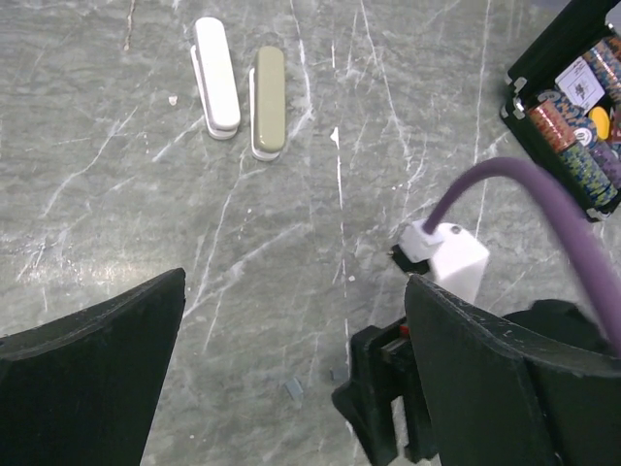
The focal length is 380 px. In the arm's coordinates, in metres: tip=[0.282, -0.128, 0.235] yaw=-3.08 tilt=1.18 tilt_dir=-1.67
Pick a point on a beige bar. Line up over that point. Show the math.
Beige bar: at (270, 118)
Spot straight below the gripper: (218, 314)
Error right in the picture ≈ 0.029 m
Error up in the picture ≈ 0.183 m
Picture right, in the arm's axes = (cos(yaw), sin(yaw)) = (cos(-3.08), sin(-3.08)) = (-0.998, -0.062)
Picture up, in the arm's axes = (-sin(yaw), cos(yaw)) = (0.062, -0.998)
Move = error right × picture right + error up × picture up = 0.029 × (-0.998, -0.062) + 0.183 × (0.062, -0.998) = (-0.018, -0.184) m
Target = tip + move = (0.282, -0.128) + (-0.018, -0.184) = (0.264, -0.312) m
Distance to move = √((-0.018)² + (-0.184)²) = 0.185 m
Already lined up (within 0.02 m)? 0.185 ≥ 0.02, so no
